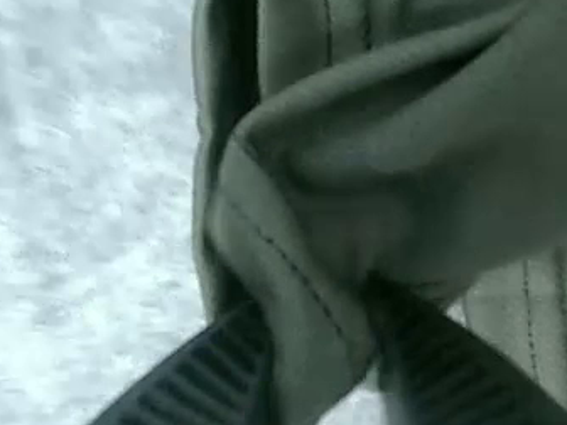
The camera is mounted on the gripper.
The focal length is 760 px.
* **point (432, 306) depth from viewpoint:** 0.122 m.
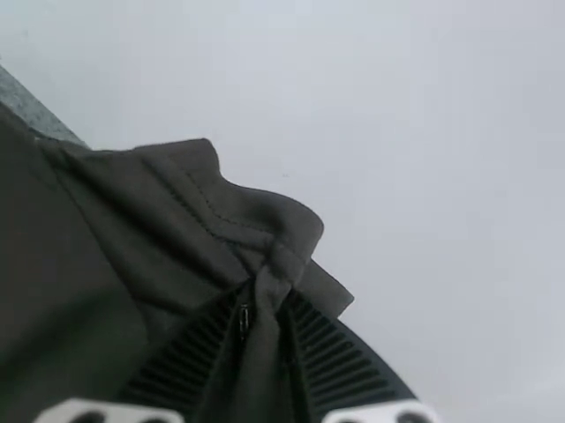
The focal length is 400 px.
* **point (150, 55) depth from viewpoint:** 0.369 m.
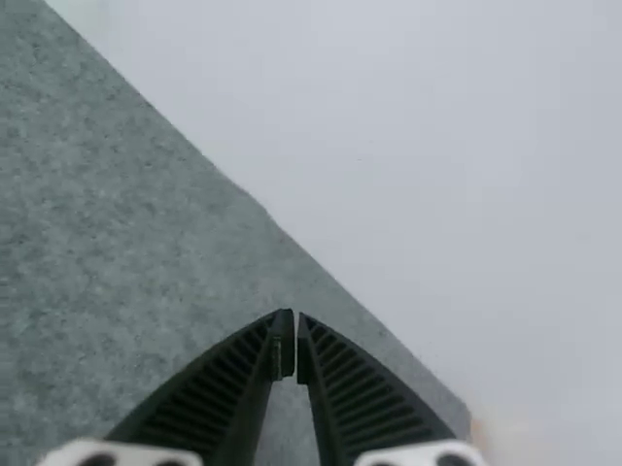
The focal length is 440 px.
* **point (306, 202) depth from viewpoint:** 0.484 m.
